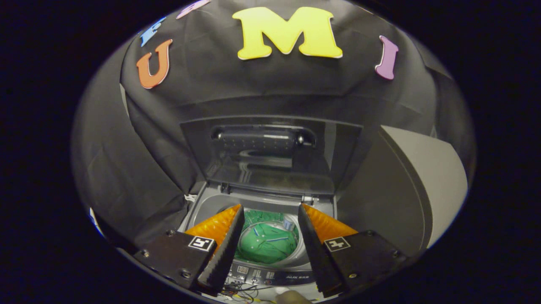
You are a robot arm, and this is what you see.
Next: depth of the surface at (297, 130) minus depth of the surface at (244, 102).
Close to -0.276 meters.
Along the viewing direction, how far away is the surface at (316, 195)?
Around 0.302 meters.
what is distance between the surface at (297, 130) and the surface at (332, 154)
Close to 0.083 meters.
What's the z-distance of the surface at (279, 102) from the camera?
The camera is 0.481 meters from the surface at (279, 102).
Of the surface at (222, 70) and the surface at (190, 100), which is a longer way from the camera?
The farther one is the surface at (190, 100).
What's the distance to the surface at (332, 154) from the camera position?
It's roughly 0.230 meters from the lens.
